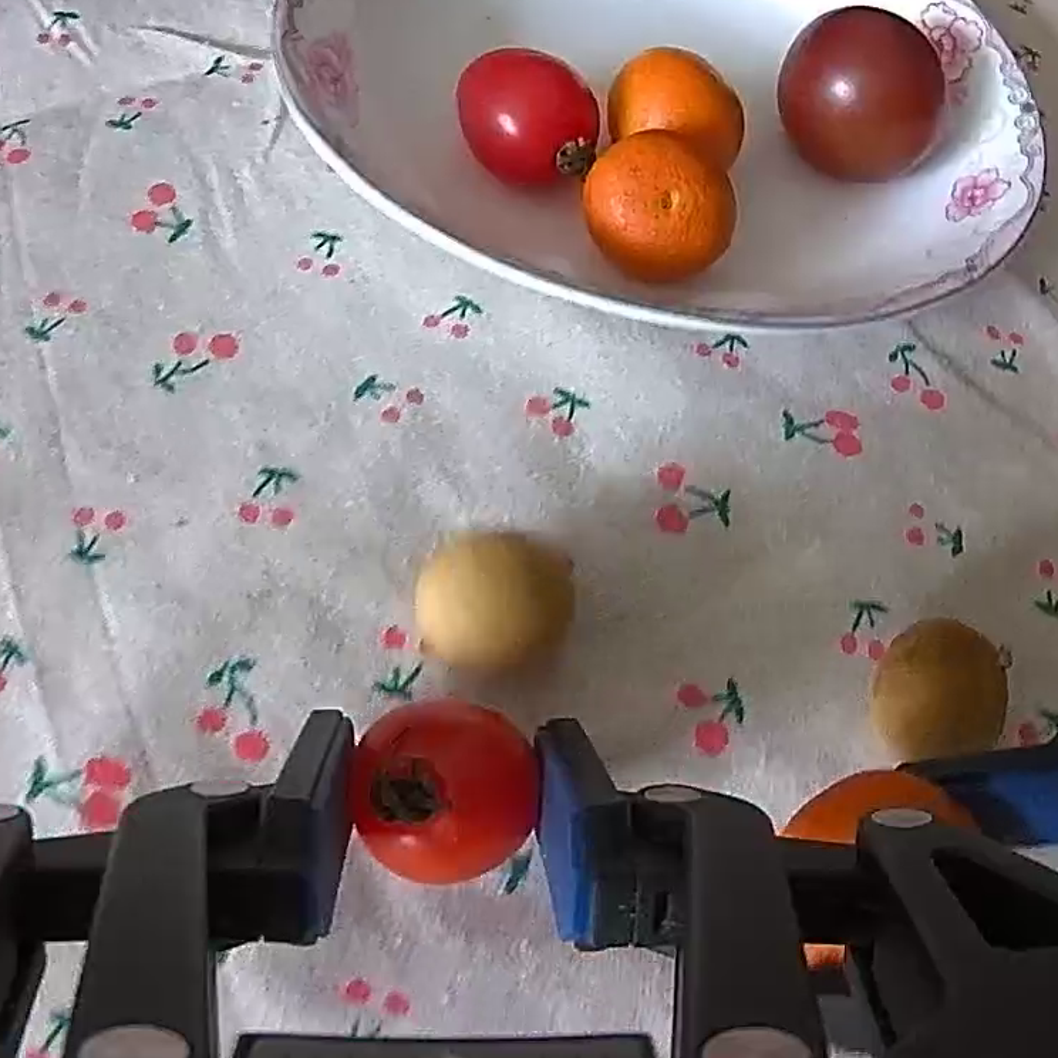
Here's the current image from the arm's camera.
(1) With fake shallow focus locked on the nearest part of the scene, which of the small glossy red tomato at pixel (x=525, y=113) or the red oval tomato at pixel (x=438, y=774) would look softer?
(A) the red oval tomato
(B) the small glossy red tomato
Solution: B
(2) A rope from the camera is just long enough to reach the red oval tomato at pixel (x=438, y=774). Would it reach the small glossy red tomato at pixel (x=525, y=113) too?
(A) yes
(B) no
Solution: B
